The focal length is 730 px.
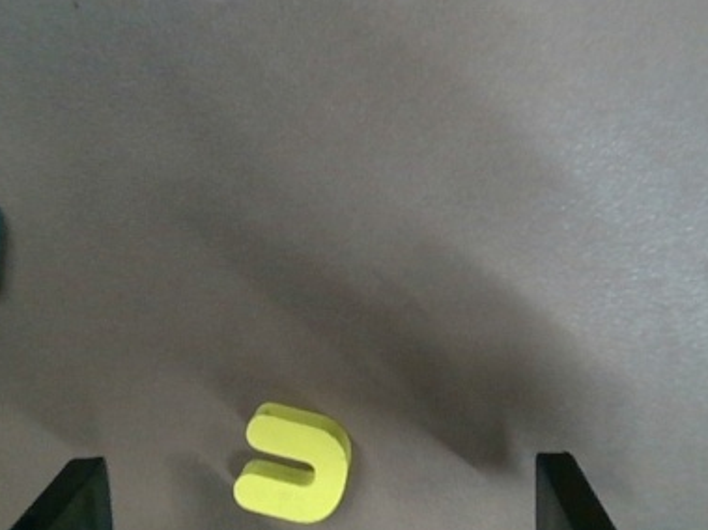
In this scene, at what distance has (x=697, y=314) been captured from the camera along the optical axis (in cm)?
15.6

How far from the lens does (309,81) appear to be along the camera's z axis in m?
0.155

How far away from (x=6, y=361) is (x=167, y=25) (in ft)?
0.291

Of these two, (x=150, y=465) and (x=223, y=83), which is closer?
(x=223, y=83)

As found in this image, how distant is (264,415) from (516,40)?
0.099 metres

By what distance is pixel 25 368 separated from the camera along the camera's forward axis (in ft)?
0.577

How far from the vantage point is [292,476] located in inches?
6.67

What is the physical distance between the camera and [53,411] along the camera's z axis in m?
0.177

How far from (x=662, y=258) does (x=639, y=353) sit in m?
0.022

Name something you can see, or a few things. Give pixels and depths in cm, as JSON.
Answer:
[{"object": "small yellow letter", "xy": [292, 461], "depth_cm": 17.3}]

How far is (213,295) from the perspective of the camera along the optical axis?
16.7cm

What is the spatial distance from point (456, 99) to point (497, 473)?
8.5cm

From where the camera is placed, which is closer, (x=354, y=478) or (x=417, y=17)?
(x=417, y=17)

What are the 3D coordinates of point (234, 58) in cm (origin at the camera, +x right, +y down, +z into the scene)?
(-2.6, -4.5, 15.5)

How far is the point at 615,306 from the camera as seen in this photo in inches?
6.22

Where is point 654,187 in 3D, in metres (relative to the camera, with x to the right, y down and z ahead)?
(0.064, -0.017, 0.152)

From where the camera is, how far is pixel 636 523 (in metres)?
0.168
